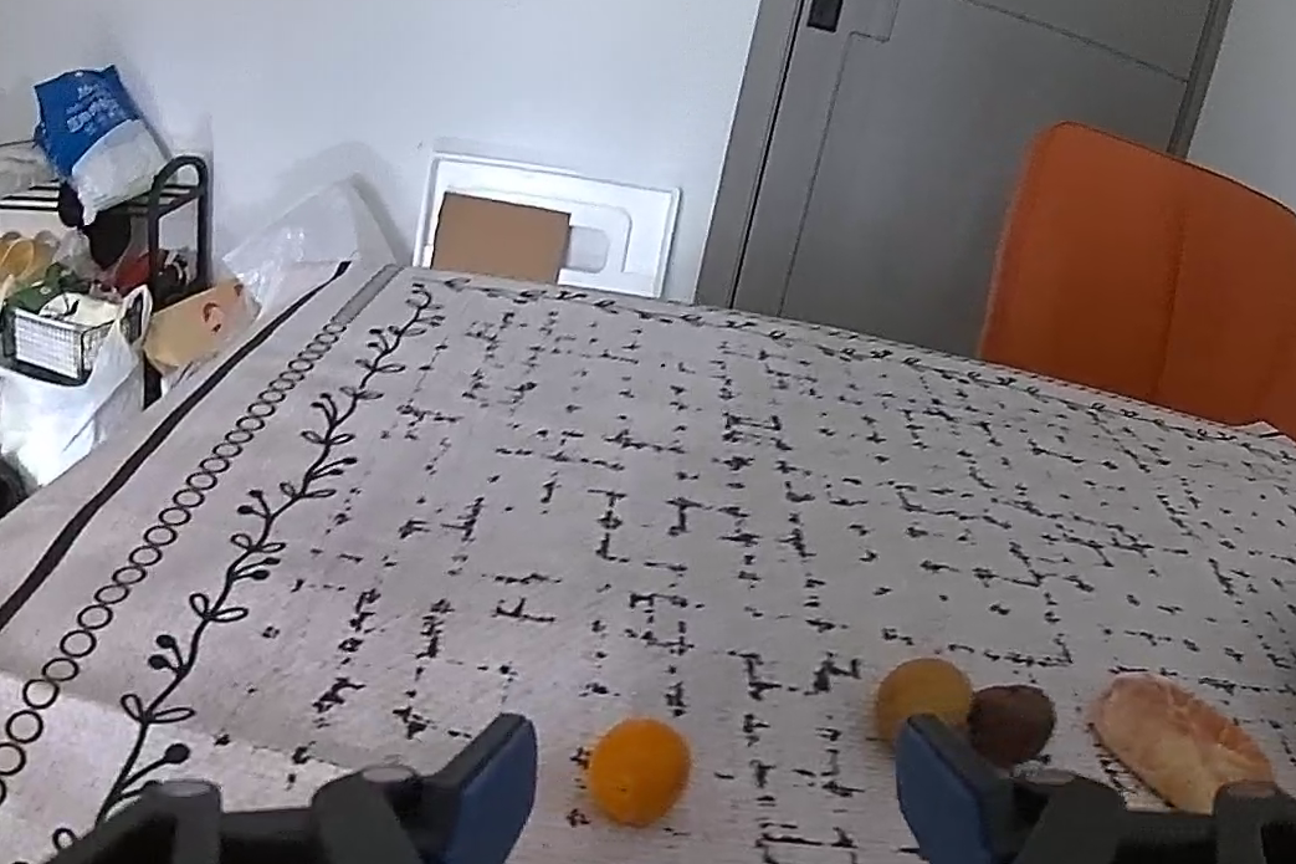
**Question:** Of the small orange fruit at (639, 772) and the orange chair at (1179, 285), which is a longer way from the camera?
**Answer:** orange chair

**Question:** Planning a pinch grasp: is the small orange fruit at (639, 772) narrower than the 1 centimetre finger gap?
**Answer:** no

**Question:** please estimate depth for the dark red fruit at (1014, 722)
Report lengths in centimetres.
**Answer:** 24.1

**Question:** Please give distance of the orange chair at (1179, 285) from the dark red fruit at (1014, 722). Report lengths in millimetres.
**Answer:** 719

